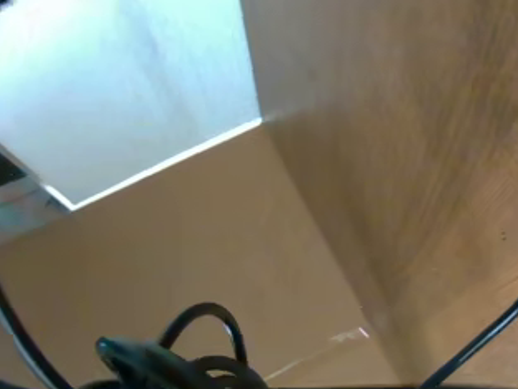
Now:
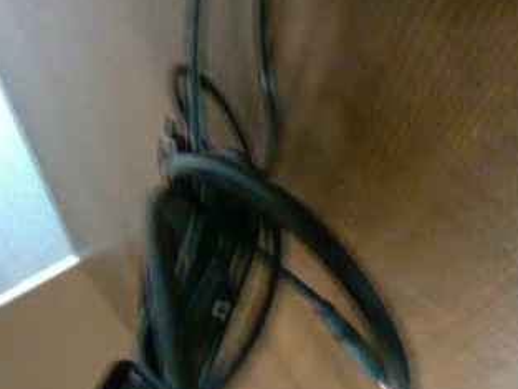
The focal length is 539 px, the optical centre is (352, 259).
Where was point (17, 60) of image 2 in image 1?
out of view
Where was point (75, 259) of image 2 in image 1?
[260, 120]
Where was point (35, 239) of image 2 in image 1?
[231, 94]
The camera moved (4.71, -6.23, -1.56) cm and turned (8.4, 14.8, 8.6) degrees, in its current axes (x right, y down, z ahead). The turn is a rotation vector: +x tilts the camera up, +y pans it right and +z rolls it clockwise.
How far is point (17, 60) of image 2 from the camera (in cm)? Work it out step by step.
In image 1: out of view, so can't triangulate
Depth ≈ 46.1 cm
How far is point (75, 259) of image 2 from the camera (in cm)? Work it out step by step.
In image 1: (260, 120)
Lens distortion: small
Corrected for the turn = (260, 120) rotated by (-8.4, -14.8, -8.6) degrees = (96, 221)
Parallax in y = 221 - 259 = -38 px
Pixels from centre = 221 - 259 = -38 px
Depth = (focal length · move down - pixels from centre · move ahead) / parallax = (539 · (-6.23) - (-38) · (-1.56)) / (-38) = (-3357.97 - 59.28) / (-38) = -3417.25 / (-38) = 89.9 cm
